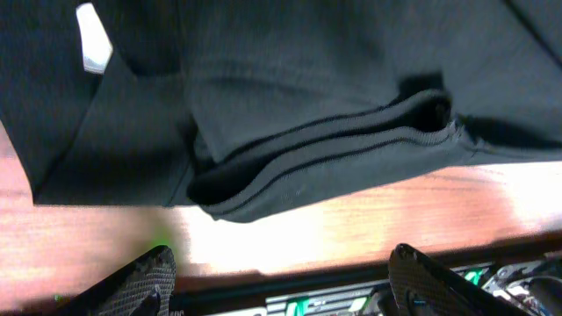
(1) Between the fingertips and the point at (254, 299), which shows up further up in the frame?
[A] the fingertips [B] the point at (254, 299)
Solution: [A] the fingertips
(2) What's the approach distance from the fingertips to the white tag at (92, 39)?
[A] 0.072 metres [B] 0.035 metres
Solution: [A] 0.072 metres
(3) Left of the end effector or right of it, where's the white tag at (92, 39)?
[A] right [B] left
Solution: [B] left
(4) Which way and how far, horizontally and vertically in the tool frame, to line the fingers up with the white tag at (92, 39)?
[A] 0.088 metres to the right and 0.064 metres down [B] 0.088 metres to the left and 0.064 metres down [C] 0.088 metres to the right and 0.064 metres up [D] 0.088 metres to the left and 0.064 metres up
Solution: [D] 0.088 metres to the left and 0.064 metres up
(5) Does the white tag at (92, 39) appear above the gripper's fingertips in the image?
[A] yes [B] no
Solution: [A] yes
